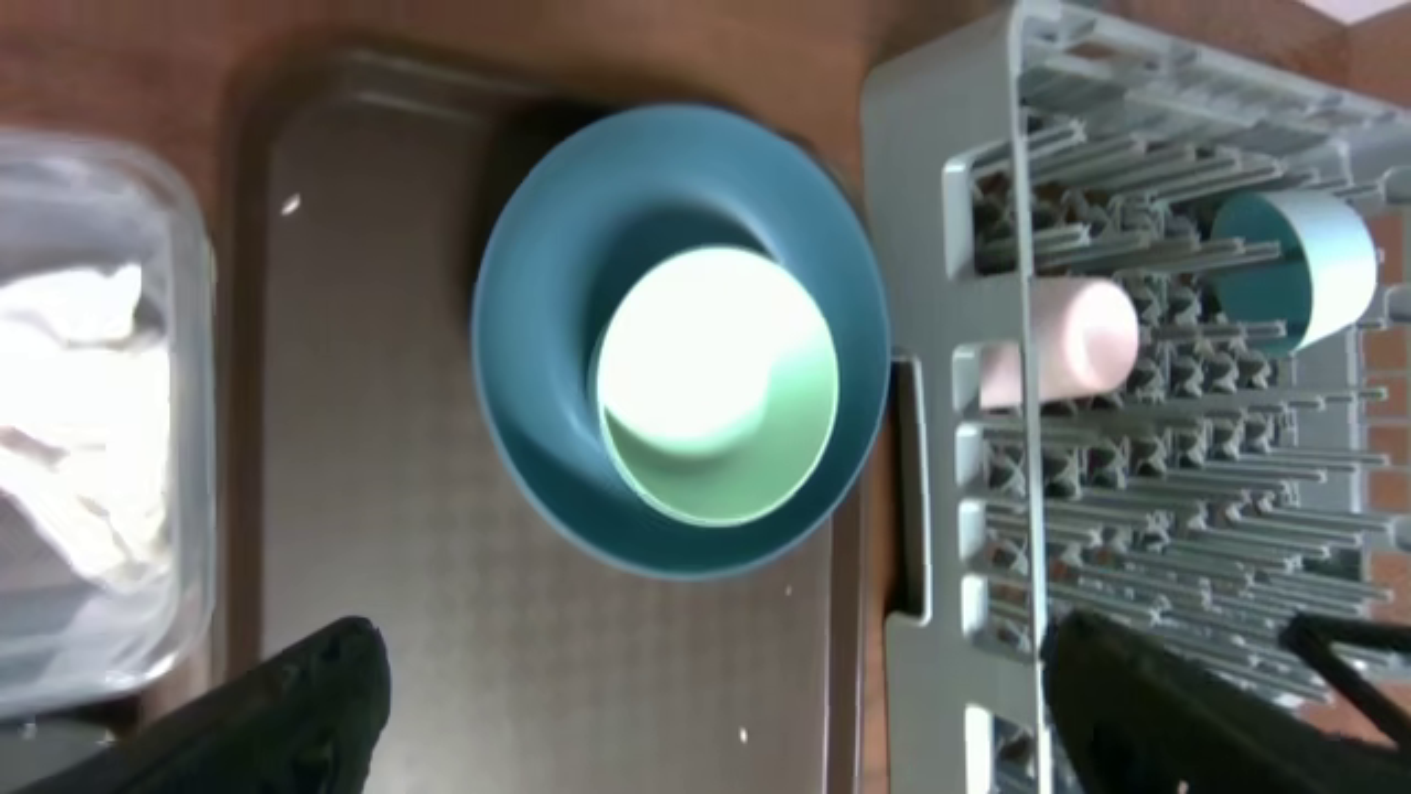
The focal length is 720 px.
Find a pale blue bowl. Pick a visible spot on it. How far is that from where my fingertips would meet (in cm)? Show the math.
Where the fingertips would meet: pixel (703, 651), depth ≈ 9.5 cm
Pale blue bowl: pixel (1304, 261), depth ≈ 46.1 cm
Forward = object depth - fingertip depth = 46.1 - 9.5 = 36.6 cm
Right of the fingertips ≈ 38.7 cm
Down from the fingertips ≈ -12.3 cm
Total distance = √(forward² + right² + down²) = √(36.6² + 38.7² + (-12.3)²) = 54.7 cm
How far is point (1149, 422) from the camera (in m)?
0.522
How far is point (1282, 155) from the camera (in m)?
0.577
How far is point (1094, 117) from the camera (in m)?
0.457
